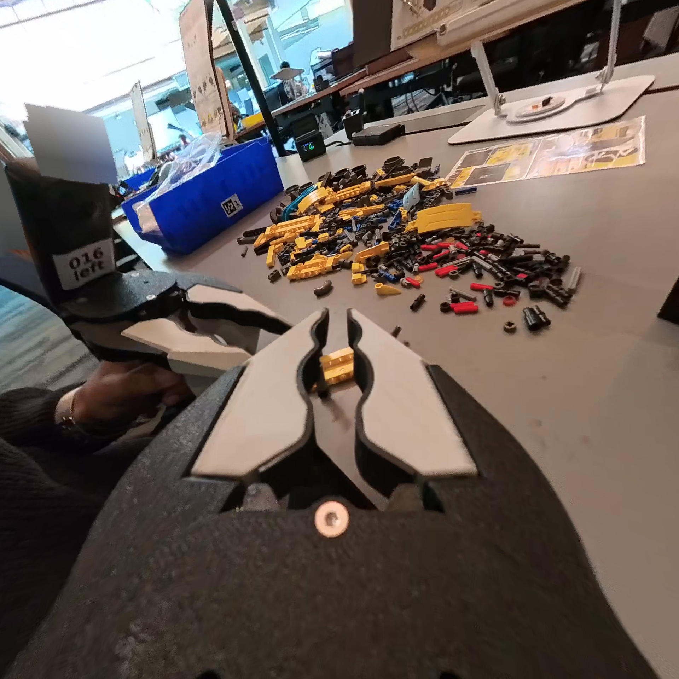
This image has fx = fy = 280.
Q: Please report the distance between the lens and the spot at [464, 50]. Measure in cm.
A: ~149.2 centimetres
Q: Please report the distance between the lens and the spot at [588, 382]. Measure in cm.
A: ~14.7 centimetres
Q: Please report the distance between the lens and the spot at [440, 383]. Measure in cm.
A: ~8.9 centimetres
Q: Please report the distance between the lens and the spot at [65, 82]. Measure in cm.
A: ~419.2 centimetres
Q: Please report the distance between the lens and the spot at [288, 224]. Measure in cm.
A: ~44.0 centimetres
